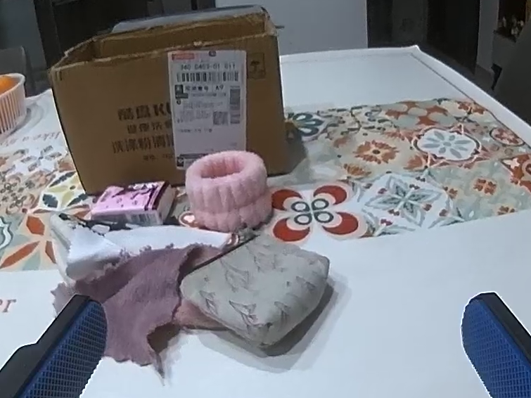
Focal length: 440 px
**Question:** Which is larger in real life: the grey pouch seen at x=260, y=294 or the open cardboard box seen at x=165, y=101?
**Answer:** open cardboard box

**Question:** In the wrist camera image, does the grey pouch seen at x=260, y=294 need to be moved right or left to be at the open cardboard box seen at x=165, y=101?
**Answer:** left

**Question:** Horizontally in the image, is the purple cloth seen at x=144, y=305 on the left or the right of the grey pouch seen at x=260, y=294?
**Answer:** left

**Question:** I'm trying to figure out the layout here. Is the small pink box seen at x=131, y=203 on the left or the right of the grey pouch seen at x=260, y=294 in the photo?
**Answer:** left

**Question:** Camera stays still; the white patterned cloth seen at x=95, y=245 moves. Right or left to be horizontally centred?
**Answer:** right

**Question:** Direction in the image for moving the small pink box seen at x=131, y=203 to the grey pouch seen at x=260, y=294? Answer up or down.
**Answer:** down

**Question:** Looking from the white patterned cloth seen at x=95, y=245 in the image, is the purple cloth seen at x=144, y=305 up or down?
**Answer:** down

